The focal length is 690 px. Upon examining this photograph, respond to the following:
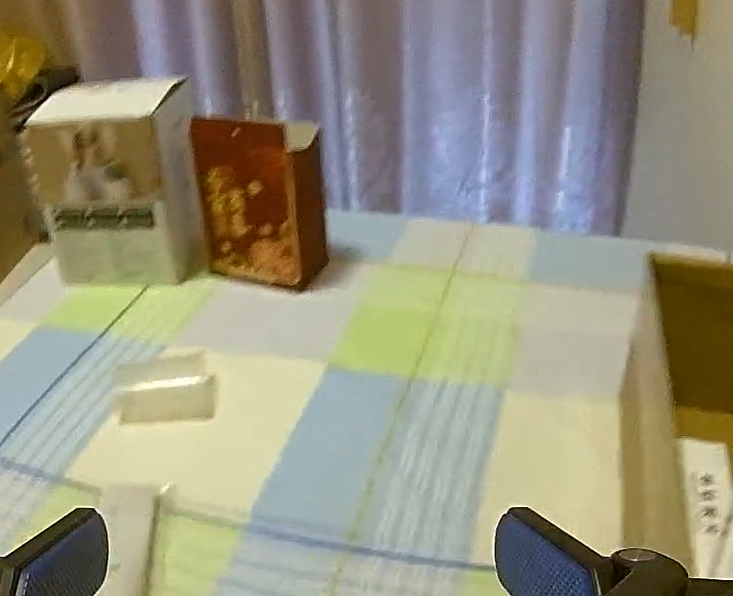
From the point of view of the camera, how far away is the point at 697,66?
91.5 centimetres

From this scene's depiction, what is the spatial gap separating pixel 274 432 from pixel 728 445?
13.49 inches

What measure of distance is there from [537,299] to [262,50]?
1.121m

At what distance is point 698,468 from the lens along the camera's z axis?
41.7cm

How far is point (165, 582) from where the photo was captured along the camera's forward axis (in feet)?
1.262

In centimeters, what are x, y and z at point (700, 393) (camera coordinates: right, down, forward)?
(25.9, 6.9, 49.3)

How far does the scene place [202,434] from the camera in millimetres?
497

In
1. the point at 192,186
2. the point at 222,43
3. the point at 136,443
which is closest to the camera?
the point at 136,443

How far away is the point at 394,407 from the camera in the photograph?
52.0 centimetres

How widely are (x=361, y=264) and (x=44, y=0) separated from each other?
1.426 meters

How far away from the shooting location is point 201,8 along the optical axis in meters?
1.474

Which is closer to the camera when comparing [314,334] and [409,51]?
[314,334]

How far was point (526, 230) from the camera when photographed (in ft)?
2.526

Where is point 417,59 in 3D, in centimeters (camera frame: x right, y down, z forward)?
(12.4, -54.7, 154.2)

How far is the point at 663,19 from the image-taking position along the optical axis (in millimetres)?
1122

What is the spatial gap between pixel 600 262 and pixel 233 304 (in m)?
0.377

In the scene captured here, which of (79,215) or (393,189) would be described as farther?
(393,189)

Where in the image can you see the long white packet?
[122, 566]
